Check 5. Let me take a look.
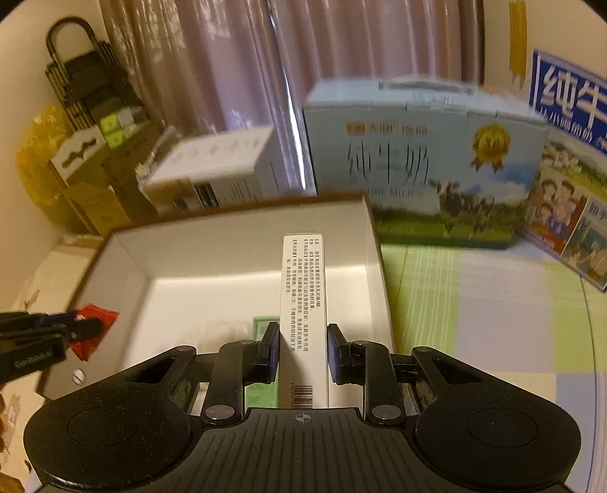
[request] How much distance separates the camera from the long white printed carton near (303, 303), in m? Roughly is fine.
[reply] approx. 0.14 metres
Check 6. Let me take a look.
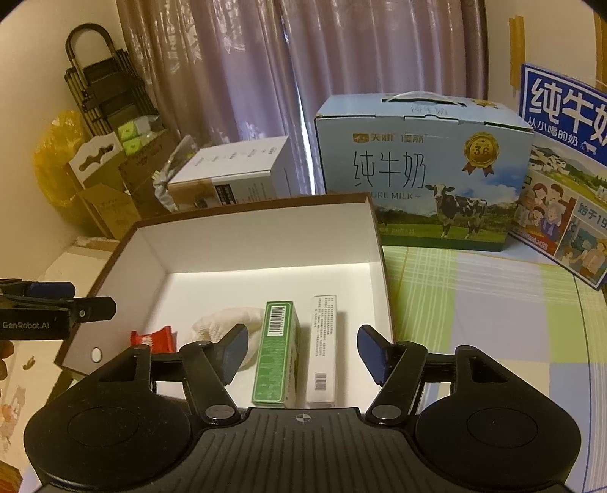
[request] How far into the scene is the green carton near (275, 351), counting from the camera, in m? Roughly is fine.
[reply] approx. 0.26 metres
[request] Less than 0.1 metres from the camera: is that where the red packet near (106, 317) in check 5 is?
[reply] no
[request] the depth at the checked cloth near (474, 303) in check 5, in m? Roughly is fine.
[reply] approx. 0.30 metres
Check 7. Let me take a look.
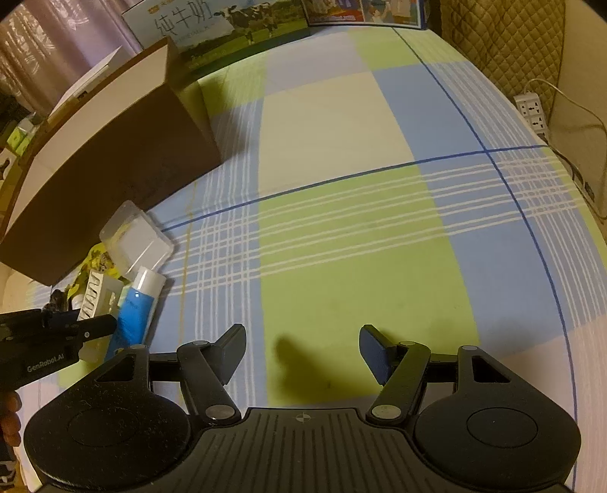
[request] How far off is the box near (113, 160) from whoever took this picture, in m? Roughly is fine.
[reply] approx. 0.22 metres
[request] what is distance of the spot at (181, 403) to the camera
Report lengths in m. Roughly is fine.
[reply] approx. 0.17 metres
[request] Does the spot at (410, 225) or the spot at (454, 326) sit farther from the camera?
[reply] the spot at (410, 225)
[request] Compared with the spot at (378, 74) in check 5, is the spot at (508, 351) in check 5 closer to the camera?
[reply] yes
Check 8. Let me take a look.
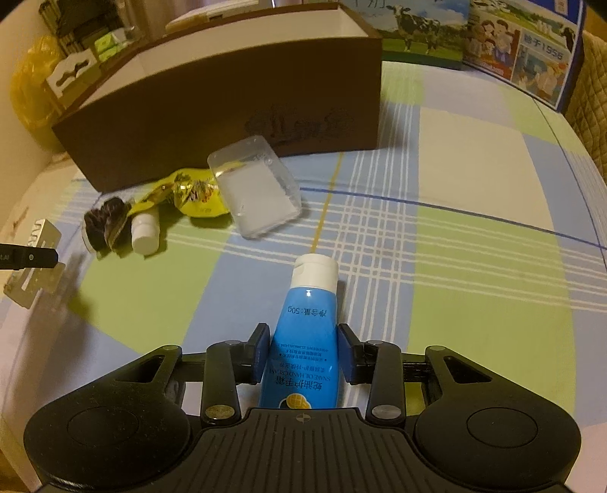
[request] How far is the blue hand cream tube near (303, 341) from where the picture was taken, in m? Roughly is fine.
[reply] approx. 0.13 metres
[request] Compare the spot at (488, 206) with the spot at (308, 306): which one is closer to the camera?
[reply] the spot at (308, 306)
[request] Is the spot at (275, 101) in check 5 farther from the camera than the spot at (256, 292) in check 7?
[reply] yes
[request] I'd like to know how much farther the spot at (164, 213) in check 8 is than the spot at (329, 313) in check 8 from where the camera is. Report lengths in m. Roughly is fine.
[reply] approx. 0.11 metres
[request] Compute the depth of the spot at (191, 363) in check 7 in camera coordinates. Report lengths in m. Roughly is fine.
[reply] approx. 0.08 metres
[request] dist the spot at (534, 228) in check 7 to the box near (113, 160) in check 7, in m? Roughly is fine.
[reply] approx. 0.38 metres
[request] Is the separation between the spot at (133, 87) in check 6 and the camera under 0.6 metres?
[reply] no
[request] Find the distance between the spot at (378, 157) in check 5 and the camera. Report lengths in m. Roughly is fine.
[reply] approx. 0.28 metres
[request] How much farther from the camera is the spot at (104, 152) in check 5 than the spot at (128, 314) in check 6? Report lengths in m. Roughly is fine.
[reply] 0.65 metres
